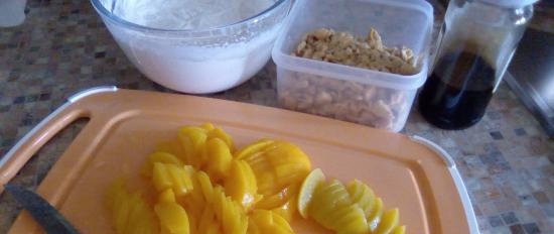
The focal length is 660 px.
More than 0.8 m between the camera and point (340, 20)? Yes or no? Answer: No
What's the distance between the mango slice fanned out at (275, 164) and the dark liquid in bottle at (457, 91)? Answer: 0.171 m
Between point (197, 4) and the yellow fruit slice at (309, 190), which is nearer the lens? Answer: The yellow fruit slice at (309, 190)
